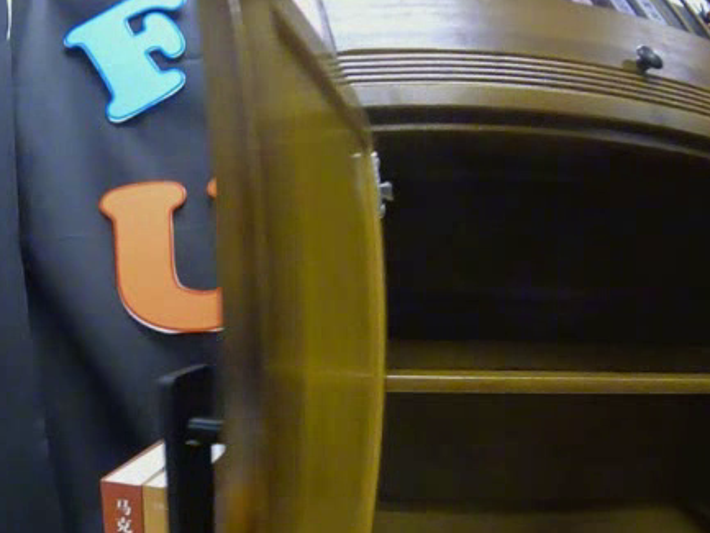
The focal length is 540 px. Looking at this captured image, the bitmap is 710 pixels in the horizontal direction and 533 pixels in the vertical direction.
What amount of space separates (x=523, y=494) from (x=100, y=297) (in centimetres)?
80.4

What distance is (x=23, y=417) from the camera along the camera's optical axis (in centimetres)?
68.1

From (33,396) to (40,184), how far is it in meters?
0.427

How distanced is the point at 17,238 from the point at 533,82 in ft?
2.565

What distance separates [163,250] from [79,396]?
0.340 meters

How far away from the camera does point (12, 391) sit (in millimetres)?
671

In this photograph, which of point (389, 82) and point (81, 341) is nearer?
point (389, 82)

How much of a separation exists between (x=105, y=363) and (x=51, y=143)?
1.535 ft

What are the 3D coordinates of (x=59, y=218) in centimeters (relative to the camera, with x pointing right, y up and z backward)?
(-49.1, 11.3, -79.9)

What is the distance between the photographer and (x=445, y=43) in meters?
0.397

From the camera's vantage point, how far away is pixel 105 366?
80.8cm

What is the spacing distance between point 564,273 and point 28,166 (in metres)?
0.898

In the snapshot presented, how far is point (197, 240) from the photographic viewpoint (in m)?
0.865

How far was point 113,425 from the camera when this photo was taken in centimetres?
82.5

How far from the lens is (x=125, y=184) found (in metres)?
0.860

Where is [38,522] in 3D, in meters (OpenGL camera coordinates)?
(-0.517, -0.487, -0.663)

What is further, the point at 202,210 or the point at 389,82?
the point at 202,210

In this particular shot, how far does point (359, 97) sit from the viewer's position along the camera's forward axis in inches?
15.01

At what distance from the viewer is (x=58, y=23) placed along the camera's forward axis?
868 millimetres

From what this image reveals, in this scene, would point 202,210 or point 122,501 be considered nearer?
point 122,501

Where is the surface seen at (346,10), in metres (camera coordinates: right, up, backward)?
(0.016, 0.247, -0.403)
